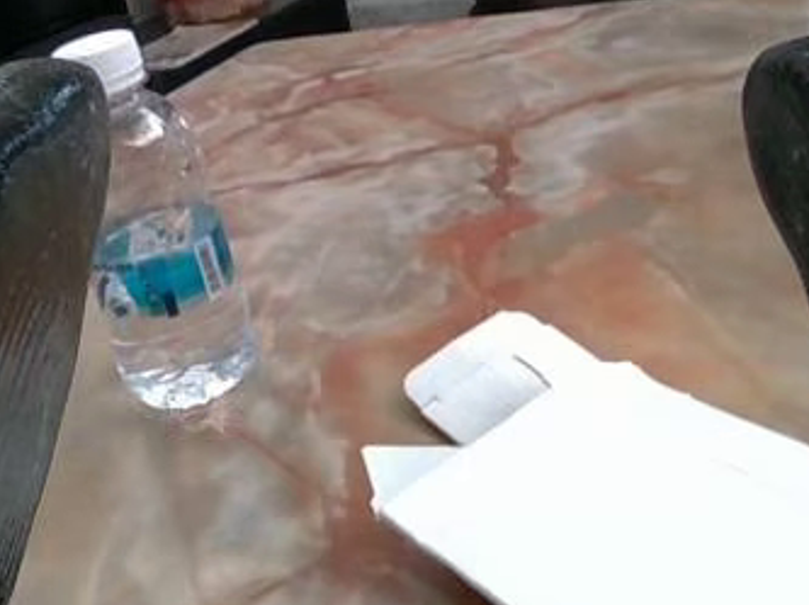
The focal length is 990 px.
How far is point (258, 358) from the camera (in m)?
0.371
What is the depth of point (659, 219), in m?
0.406
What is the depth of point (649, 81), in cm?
57.2
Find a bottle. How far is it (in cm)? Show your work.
Position in the image: (171, 297)
Opposite edges: (106, 33), (198, 403)
Size in pixels = √((198 - 106)² + (403 - 33)²) = 381 px
Physical size ≈ 13.4 cm
Distance from the camera = focal length · physical size / size in pixels = 990 · 13.4 / 381 = 34.8 cm
